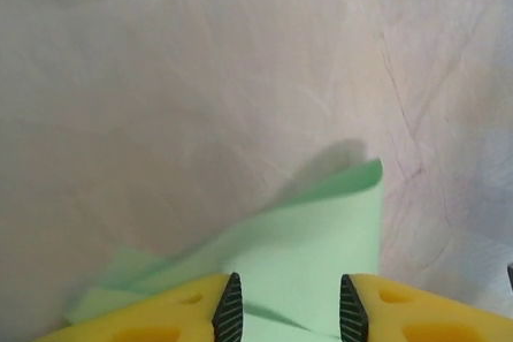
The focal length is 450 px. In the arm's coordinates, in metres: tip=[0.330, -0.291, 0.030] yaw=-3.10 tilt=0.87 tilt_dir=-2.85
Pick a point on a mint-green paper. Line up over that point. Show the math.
Mint-green paper: at (290, 253)
Going straight down, the gripper lands at: (247, 274)
Gap right in the image: about 0.014 m
Gap up in the image: about -0.001 m
Image right, in the arm's axes = (cos(yaw), sin(yaw)) = (cos(-3.10), sin(-3.10)) = (-0.999, -0.042)
Image up, in the arm's axes = (-sin(yaw), cos(yaw)) = (0.042, -0.999)
Move = gap right * image right + gap up * image up = 0.014 * (-0.999, -0.042) + (-0.001) * (0.042, -0.999) = (-0.014, 0.000) m
New position = tip + move = (0.330, -0.291) + (-0.014, 0.000) = (0.316, -0.291) m
Length of the move = sqrt((-0.014)^2 + 0.000^2) = 0.014 m
Lined up to begin with (within 0.02 m)? 0.014 < 0.02, so yes
